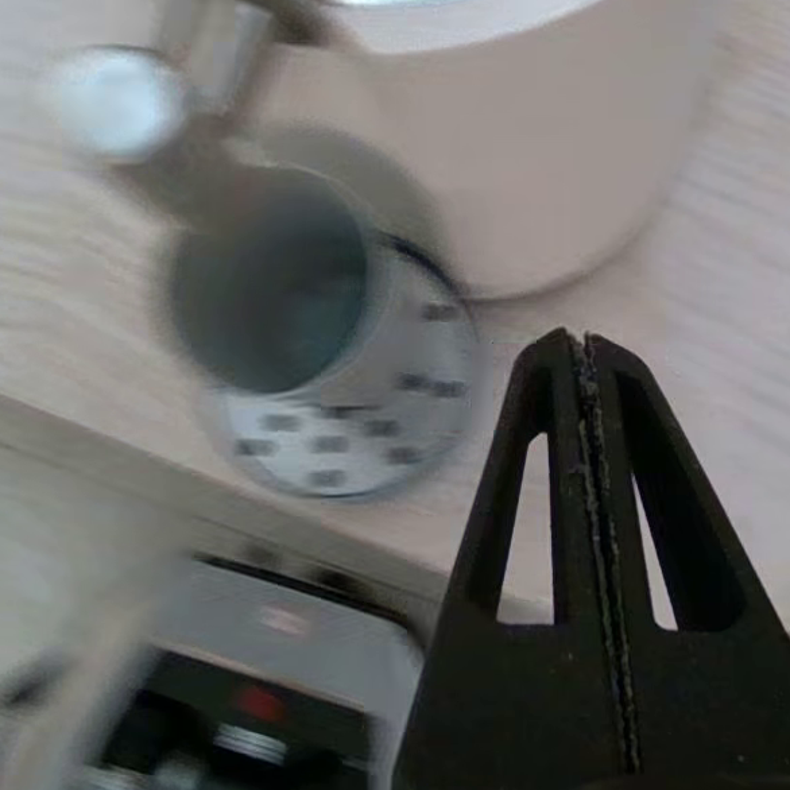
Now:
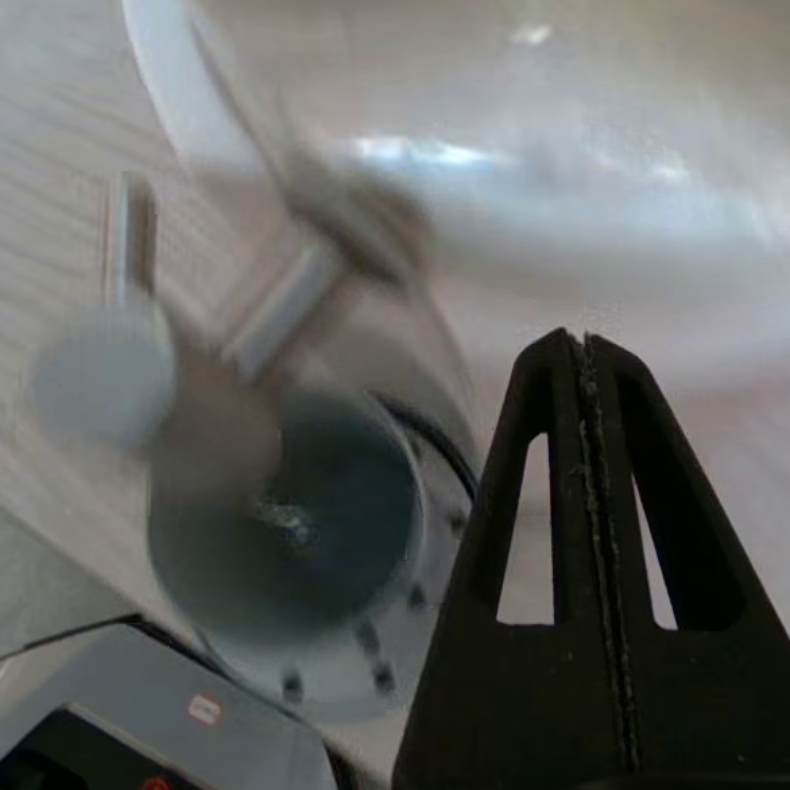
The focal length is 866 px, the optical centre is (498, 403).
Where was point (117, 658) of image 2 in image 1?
[195, 593]
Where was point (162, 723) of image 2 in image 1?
[248, 641]
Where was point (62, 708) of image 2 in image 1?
[156, 648]
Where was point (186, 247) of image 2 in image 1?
hidden
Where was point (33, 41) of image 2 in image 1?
out of view
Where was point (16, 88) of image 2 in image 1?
out of view
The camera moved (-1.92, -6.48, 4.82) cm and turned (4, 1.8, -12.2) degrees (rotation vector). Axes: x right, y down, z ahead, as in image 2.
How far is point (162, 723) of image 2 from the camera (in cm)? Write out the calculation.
Same point in image 1: (248, 641)
Lens distortion: small
Corrected for the turn = (248, 641) rotated by (-4, -1.8, 12.2) degrees = (160, 646)
Disparity in y = 646 - 723 = -77 px
Pixels from centre = 646 - 403 = 243 px
Depth = (focal length * move down - pixels from centre * move ahead) / disparity = (866 * (-6.48) - 243 * 4.82) / (-77) = (-5611.68 - 1171.26) / (-77) = -6782.94 / (-77) = 88.1 cm
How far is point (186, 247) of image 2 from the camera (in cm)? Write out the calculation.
Same point in image 1: hidden, so can't triangulate
Depth by eye: about 41.6 cm
